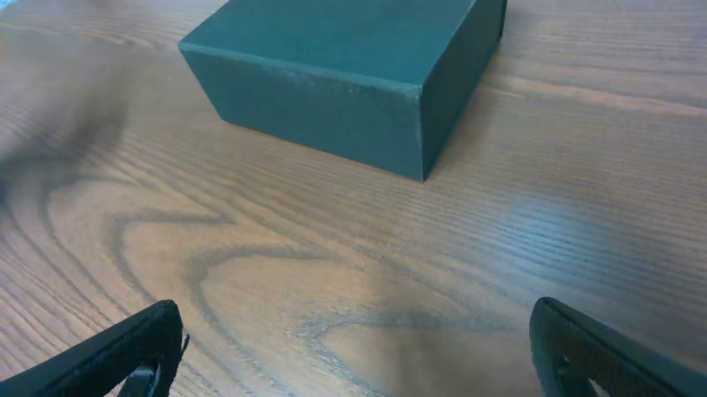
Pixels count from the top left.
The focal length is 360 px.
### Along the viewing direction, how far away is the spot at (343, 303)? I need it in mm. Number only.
214

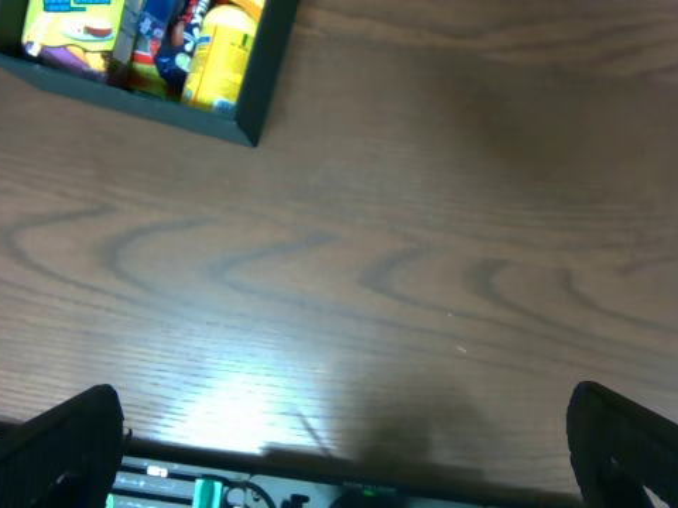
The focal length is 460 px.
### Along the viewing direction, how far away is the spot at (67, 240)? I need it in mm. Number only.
408

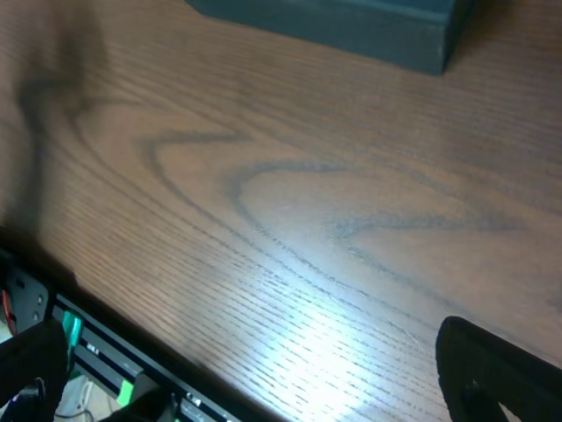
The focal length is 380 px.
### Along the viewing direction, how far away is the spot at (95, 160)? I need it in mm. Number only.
369

